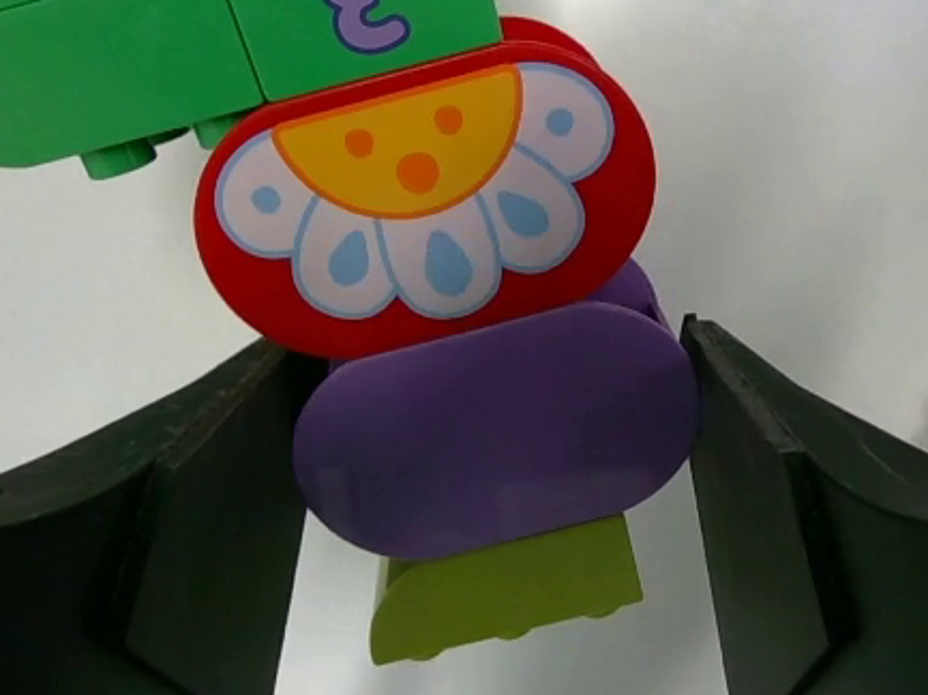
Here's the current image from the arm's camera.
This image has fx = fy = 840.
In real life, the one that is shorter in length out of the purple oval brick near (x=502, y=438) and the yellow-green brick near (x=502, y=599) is the yellow-green brick.
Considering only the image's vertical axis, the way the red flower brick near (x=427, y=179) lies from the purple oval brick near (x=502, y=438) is up.
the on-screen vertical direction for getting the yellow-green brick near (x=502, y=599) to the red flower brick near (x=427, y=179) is up
